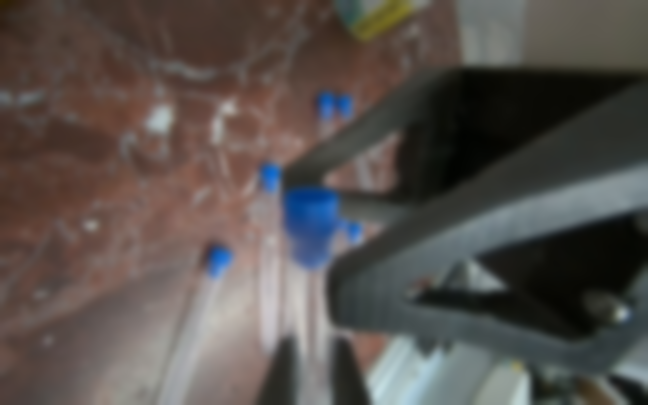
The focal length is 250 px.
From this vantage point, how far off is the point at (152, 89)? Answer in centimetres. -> 17 cm
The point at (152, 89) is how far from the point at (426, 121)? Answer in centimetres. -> 18 cm
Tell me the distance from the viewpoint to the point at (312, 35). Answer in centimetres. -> 26 cm
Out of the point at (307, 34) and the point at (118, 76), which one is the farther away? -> the point at (307, 34)
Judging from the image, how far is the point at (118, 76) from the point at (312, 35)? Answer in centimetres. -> 18 cm
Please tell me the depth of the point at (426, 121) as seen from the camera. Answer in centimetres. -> 10 cm
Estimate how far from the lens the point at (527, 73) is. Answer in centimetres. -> 8 cm
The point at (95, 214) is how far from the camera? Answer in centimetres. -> 15 cm
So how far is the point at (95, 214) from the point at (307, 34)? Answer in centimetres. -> 24 cm
